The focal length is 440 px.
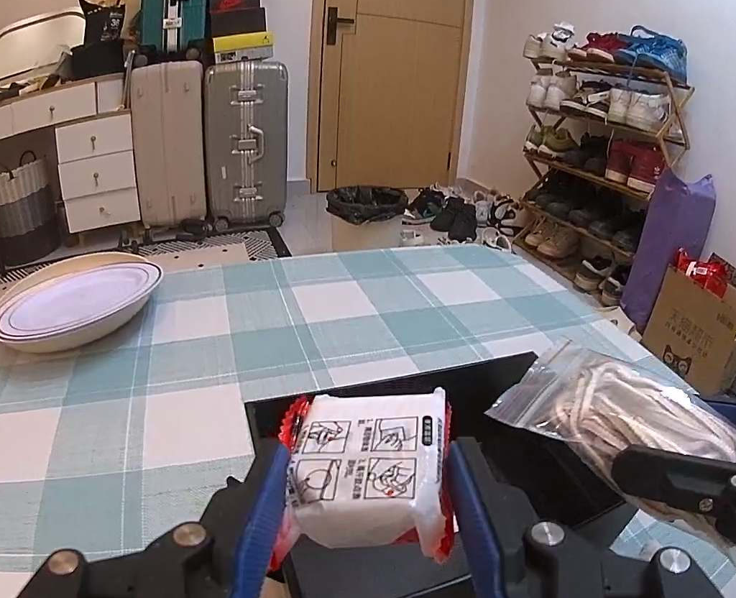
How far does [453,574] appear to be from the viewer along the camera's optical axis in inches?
7.86

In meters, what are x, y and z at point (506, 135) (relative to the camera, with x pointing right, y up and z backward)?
(0.757, 0.915, -2.245)

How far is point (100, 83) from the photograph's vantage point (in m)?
1.406

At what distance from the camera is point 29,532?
182 millimetres

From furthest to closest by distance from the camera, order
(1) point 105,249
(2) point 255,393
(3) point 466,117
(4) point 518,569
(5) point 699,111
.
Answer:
(3) point 466,117, (1) point 105,249, (5) point 699,111, (2) point 255,393, (4) point 518,569

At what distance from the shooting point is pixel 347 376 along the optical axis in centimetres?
35.3

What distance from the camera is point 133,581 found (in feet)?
0.195

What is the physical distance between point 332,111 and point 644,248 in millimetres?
1735

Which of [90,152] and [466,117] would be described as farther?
[466,117]

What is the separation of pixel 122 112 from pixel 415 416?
6.182 feet

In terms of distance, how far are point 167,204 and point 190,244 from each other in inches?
8.45

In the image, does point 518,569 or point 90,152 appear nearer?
point 518,569

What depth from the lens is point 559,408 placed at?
15.7 cm

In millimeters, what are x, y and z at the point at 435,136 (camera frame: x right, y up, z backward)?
(405, 999, -2551)

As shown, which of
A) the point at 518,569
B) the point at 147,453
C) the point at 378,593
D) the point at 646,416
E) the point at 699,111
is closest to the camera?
the point at 518,569

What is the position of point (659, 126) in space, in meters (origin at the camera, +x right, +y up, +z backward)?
(0.954, 0.595, -1.148)

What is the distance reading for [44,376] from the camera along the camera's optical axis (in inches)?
12.30

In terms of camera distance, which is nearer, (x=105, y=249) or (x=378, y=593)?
(x=378, y=593)

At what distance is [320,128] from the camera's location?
7.565 feet

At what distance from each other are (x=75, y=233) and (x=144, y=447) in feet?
6.041

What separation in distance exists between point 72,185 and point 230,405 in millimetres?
1775

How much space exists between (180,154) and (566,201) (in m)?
1.592

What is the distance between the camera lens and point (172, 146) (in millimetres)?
1633
